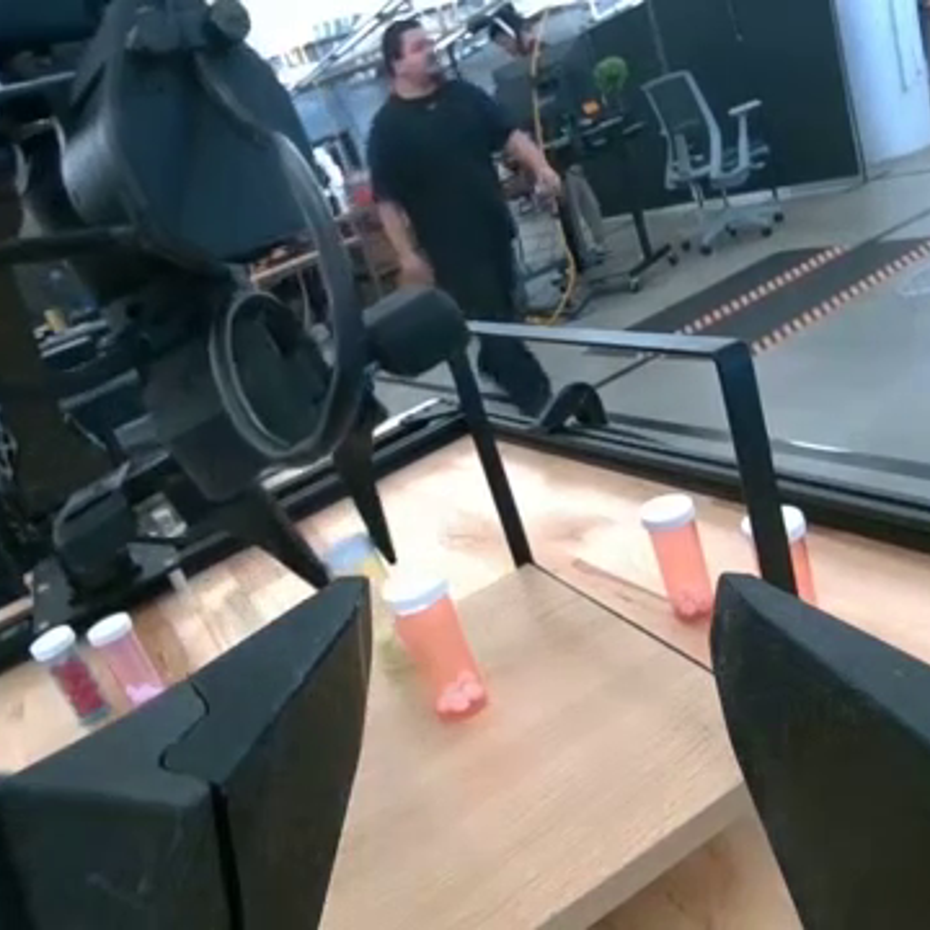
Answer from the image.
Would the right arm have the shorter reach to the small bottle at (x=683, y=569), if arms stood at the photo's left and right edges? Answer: Yes
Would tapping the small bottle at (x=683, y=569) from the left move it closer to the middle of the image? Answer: No
